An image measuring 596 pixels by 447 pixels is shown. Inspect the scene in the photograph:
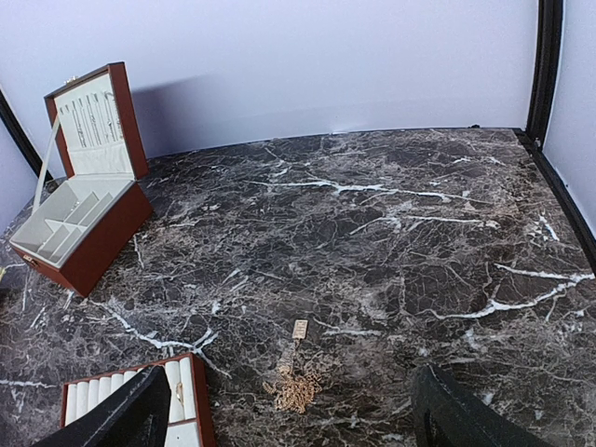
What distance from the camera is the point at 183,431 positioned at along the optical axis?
7.68 inches

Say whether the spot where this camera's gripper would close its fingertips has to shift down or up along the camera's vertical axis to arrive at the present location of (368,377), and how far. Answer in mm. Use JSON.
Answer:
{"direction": "down", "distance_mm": 67}

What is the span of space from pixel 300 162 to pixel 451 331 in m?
0.314

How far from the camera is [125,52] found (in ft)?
1.574

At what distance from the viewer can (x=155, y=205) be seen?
1.539 ft

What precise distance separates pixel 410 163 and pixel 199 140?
15.62 inches

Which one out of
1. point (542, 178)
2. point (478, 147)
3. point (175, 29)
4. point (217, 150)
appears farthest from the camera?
point (217, 150)

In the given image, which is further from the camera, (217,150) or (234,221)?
(217,150)

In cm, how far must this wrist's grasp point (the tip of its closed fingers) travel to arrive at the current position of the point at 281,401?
15.6

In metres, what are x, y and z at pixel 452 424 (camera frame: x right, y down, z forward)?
(0.044, 0.054, 0.068)

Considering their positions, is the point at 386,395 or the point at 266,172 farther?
the point at 266,172

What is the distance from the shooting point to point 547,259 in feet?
0.809

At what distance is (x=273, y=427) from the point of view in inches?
8.22

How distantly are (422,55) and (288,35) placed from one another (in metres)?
0.206

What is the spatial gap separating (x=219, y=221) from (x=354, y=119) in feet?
0.928

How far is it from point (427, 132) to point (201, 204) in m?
0.358

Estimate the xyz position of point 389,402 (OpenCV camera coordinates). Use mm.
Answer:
(74, 132, 204)

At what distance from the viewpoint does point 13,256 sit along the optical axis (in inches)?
19.22

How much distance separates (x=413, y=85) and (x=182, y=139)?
0.438 metres

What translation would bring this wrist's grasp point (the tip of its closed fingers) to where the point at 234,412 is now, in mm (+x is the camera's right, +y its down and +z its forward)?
(-45, 99, 130)

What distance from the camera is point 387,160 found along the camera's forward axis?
0.419 metres

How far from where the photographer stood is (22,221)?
595 mm

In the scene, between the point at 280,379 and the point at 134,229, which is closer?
the point at 280,379

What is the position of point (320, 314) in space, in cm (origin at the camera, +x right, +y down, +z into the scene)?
(2.8, 8.0, 27.6)

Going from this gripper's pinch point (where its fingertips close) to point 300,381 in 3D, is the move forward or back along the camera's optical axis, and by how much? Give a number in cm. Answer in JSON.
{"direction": "forward", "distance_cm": 13.9}

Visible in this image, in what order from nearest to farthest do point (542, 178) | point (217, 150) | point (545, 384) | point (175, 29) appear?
point (545, 384) → point (542, 178) → point (175, 29) → point (217, 150)

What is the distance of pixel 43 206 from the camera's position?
462 millimetres
